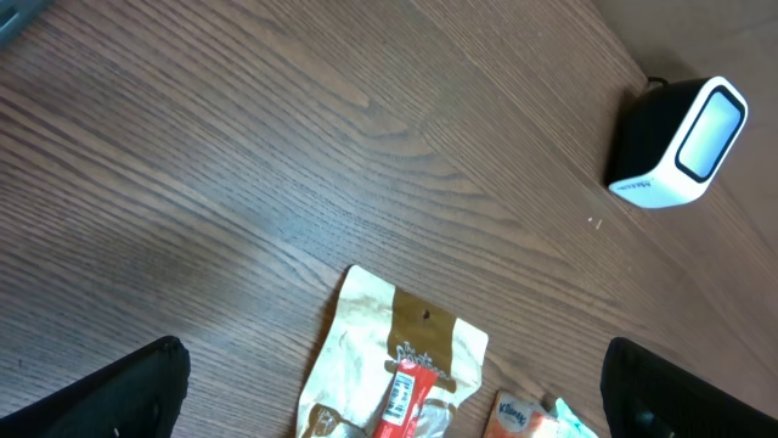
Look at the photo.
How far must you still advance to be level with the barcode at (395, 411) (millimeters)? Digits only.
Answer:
112
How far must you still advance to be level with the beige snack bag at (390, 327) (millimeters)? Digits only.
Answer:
151
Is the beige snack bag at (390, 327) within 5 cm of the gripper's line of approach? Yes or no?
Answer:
No
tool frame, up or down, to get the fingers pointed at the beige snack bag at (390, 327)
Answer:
down
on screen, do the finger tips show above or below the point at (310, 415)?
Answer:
Above
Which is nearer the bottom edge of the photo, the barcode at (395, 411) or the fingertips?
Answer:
The barcode at (395, 411)
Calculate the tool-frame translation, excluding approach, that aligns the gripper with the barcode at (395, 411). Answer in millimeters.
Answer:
right: 4, down: 163
